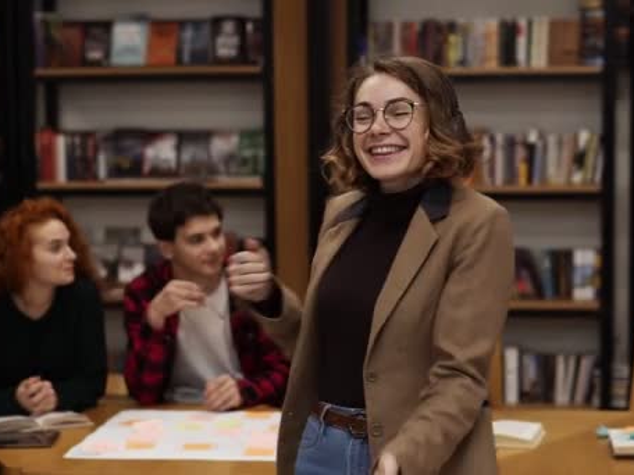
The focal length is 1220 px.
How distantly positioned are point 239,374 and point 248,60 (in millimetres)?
2059

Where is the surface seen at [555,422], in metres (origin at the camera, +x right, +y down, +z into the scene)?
(0.57, 0.45, 2.93)

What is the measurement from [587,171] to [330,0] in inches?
49.1

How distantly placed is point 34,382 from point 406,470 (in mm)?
1569

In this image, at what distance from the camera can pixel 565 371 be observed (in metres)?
4.99

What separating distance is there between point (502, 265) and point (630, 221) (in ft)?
10.5

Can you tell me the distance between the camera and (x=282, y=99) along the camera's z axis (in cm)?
493

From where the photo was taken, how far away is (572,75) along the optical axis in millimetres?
4854

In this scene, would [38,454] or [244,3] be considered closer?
[38,454]

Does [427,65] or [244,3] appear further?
[244,3]

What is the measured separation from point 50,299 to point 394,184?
160 cm

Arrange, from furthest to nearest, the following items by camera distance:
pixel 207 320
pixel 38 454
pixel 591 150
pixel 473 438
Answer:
pixel 591 150
pixel 207 320
pixel 38 454
pixel 473 438

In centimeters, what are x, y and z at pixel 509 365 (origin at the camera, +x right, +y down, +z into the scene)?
(79, 53, 500)

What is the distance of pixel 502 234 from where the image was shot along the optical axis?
1873mm

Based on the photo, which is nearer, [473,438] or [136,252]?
[473,438]

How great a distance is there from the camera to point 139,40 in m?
5.12

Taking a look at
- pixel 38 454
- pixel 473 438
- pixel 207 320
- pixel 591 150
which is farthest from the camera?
pixel 591 150

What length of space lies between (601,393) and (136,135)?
220cm

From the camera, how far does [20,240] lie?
3231 mm

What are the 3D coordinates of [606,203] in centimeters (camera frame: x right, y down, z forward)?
(115, -14, 485)

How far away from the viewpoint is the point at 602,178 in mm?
4854

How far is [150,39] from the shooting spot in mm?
5110

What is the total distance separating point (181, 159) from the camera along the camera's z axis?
5133 millimetres
